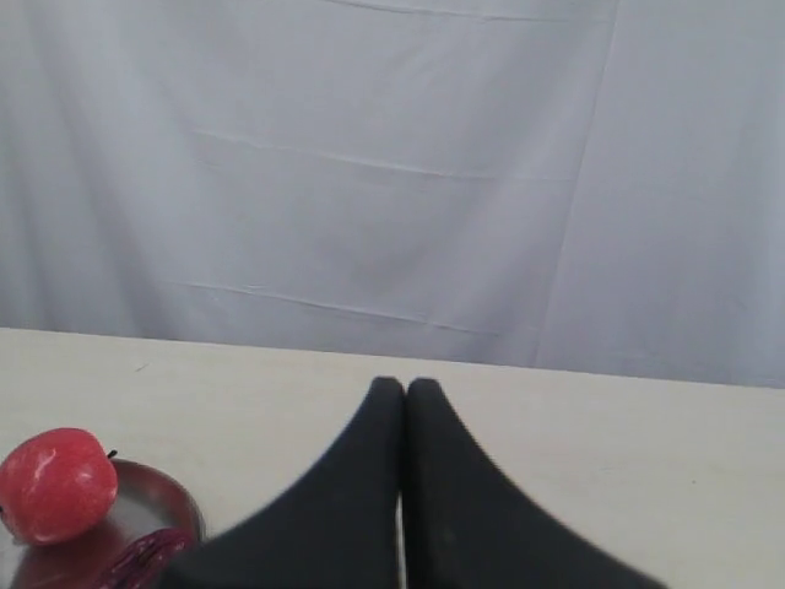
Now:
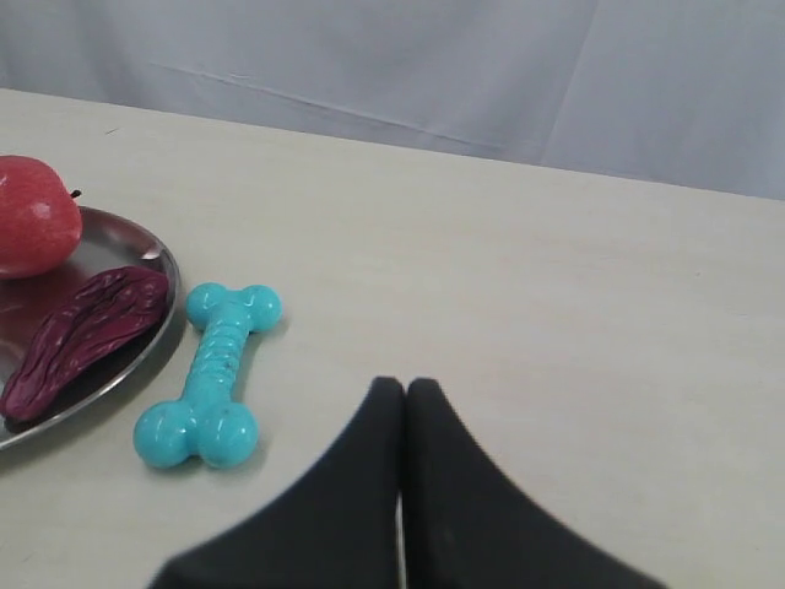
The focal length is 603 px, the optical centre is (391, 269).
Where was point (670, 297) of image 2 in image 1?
[668, 509]
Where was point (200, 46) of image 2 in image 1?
[220, 265]
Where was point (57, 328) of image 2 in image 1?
out of view
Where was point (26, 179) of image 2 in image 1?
[72, 453]
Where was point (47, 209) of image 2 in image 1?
[88, 478]
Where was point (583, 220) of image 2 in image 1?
[578, 426]
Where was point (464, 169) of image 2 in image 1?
[463, 378]
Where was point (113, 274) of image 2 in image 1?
[146, 540]
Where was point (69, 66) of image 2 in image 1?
[102, 292]
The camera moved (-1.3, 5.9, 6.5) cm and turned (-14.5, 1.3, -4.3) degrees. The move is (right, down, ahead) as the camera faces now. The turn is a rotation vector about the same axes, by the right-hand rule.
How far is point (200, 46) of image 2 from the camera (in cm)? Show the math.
Match in image 1: (220, 265)
Lens distortion: small
Corrected for the turn = (220, 265) rotated by (14.5, -1.3, 4.3) degrees = (205, 94)
Disparity in y = 94 − 46 = 48 px
Pixels from centre = 94 − 269 = -175 px
Depth = (focal length × move down − pixels from centre × move ahead) / disparity = (603 × 5.9 − (-175) × 6.5) / 48 = (3557.7 − (-1137.5)) / 48 = 4695.2 / 48 = 97.8 cm
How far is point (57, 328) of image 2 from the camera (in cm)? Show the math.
Match in image 1: out of view, so can't triangulate
Depth by eye ≈ 34.0 cm
